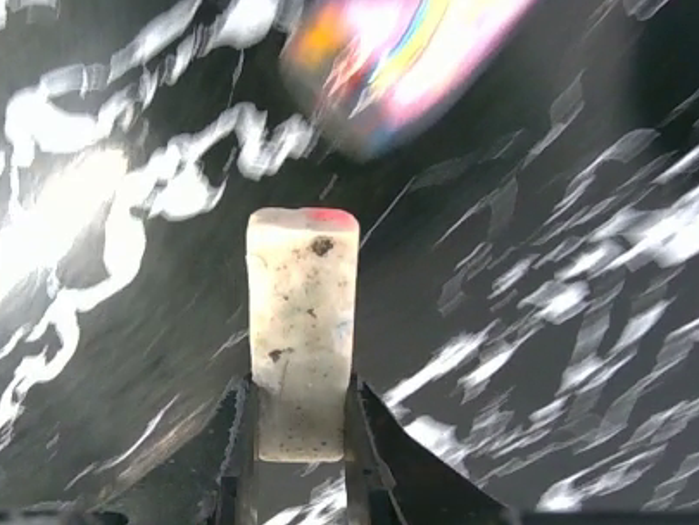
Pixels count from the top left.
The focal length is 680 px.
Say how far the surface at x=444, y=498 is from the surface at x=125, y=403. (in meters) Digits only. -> 0.187
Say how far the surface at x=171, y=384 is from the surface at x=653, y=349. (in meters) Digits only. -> 0.202
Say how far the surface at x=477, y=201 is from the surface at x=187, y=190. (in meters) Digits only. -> 0.105
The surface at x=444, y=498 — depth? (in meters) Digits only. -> 0.080
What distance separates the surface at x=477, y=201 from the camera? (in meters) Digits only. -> 0.254
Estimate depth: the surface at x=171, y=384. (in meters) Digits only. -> 0.243
